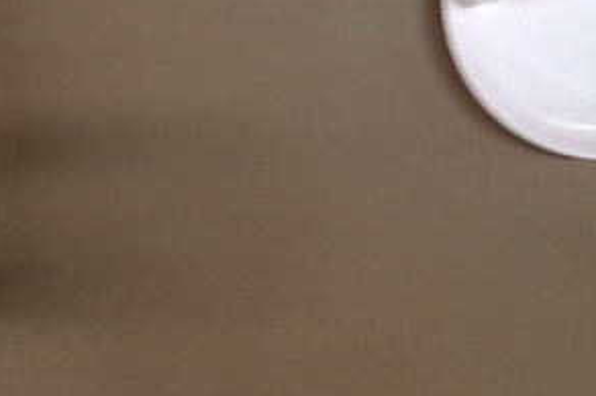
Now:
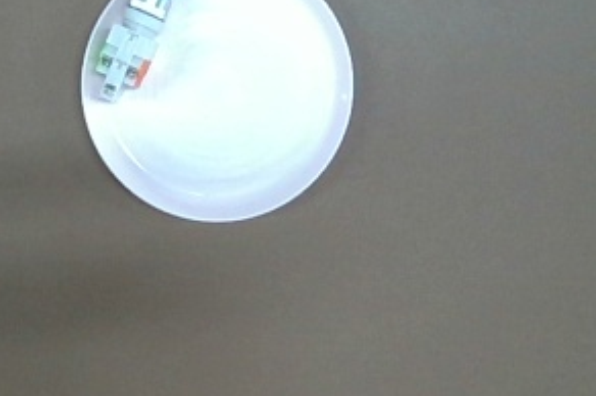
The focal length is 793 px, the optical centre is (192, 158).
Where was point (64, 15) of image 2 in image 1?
out of view
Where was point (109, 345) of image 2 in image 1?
[449, 320]
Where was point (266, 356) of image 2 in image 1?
out of view
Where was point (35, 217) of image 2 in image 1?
[363, 156]
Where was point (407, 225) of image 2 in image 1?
out of view
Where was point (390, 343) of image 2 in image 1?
out of view
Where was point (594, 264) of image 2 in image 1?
out of view
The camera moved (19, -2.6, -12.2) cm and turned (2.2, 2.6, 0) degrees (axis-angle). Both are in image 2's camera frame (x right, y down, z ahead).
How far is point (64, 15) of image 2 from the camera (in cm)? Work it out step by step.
Match in image 1: out of view, so can't triangulate
Estimated depth ~ 55.5 cm
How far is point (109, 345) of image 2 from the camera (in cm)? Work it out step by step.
Match in image 1: (449, 320)
Lens distortion: small
With the camera's turn undone = (449, 320) rotated by (-2.2, -2.6, 0) degrees = (412, 350)
Shift in x = 412 - 109 = 303 px
Pixels from centre = 412 - 192 = 220 px
Depth = (focal length * move right - pixels from centre * move ahead) / shift = (793 * 19 - 220 * (-12.2)) / 303 = (15067 - (-2684)) / 303 = 17751 / 303 = 58.6 cm
